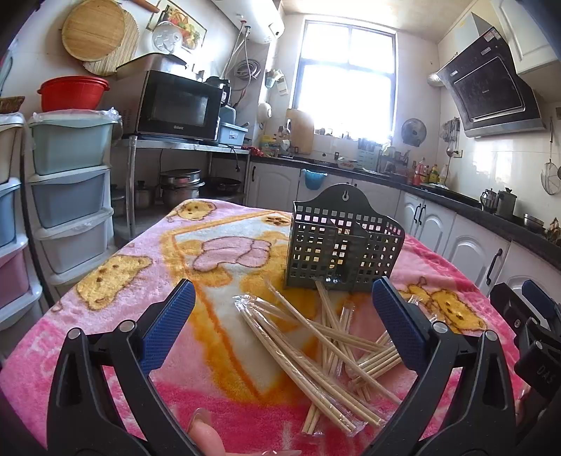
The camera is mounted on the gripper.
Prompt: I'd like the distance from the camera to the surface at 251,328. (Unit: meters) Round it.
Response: I'd estimate 0.23 m.

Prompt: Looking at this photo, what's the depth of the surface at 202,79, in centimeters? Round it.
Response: Its depth is about 129 cm.

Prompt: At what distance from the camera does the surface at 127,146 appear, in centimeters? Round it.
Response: That's 58 cm.

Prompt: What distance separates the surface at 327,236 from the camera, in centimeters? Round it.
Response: The surface at 327,236 sits about 30 cm away.

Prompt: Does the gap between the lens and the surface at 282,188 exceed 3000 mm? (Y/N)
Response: N.

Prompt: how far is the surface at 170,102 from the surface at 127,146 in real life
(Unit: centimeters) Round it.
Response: roughly 25 cm

